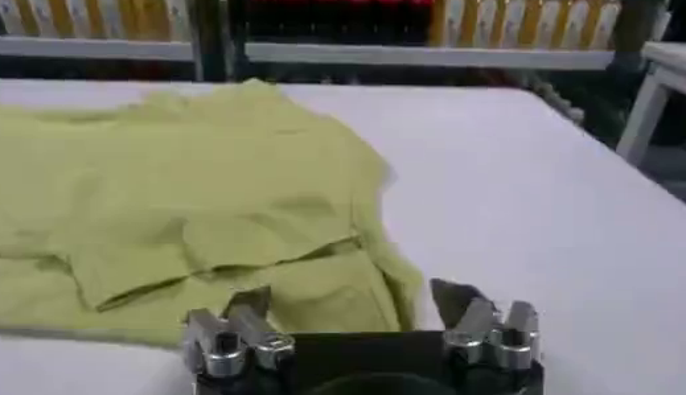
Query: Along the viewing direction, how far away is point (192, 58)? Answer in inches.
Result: 39.6in
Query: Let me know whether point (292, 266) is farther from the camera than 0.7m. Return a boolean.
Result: false
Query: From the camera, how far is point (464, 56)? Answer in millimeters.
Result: 1029mm
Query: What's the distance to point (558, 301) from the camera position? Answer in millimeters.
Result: 254mm
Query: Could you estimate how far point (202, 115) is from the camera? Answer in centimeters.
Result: 46.6cm
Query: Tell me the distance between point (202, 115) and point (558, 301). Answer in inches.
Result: 14.9in
